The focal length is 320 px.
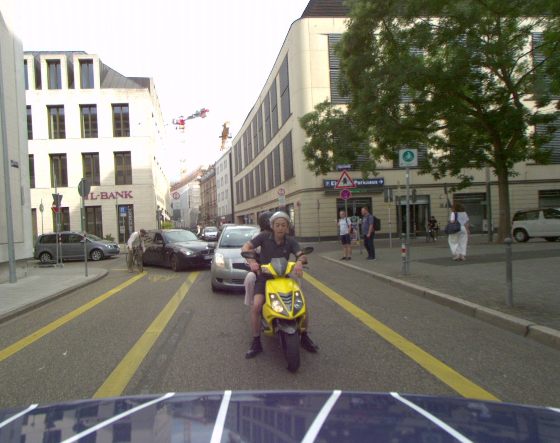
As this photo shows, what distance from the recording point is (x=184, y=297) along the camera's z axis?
730cm

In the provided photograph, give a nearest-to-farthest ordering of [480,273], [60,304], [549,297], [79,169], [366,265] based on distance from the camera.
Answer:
[549,297], [60,304], [480,273], [366,265], [79,169]

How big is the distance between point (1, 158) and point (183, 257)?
6.08m

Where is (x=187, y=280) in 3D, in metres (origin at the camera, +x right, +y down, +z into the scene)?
(-2.91, 1.81, 9.58)

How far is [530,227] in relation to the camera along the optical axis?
18254 mm

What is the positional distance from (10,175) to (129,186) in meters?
14.8

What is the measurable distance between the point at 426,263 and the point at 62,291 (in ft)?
35.2

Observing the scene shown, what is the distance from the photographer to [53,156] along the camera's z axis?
72.6 feet

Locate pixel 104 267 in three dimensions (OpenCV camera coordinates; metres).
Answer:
(-8.09, 2.10, 13.62)

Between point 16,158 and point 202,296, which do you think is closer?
point 202,296

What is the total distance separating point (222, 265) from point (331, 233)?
807 inches

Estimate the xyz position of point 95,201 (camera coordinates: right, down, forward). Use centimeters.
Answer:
(-1404, -156, 2255)

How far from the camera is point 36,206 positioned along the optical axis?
21525 mm

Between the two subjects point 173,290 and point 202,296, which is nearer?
point 202,296

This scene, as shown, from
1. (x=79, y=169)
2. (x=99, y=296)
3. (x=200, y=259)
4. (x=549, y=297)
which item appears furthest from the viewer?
(x=79, y=169)

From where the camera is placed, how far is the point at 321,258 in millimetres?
14726

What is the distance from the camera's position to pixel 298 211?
27.9m

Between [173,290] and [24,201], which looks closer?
[173,290]

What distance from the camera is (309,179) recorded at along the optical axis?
2666 centimetres

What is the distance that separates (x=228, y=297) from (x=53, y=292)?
5.03m

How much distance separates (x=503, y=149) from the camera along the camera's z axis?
16879 millimetres

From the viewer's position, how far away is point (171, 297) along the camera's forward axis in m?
7.27

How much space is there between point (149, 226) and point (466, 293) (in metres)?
21.4
